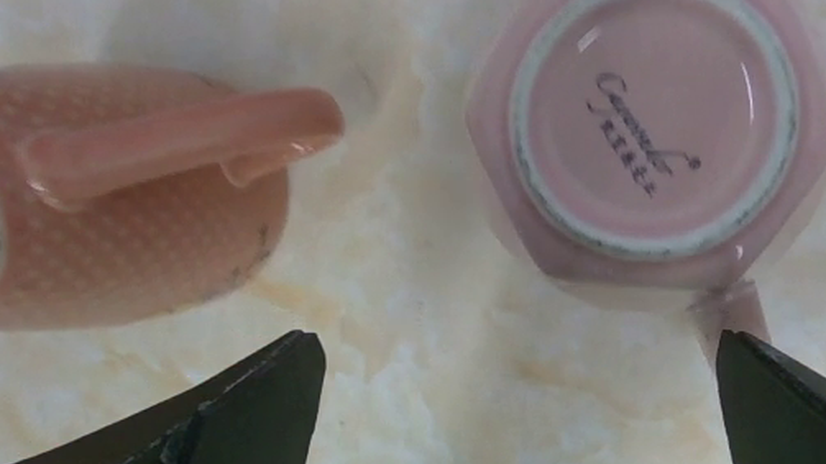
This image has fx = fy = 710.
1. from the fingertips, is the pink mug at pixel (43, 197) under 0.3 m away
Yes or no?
Yes
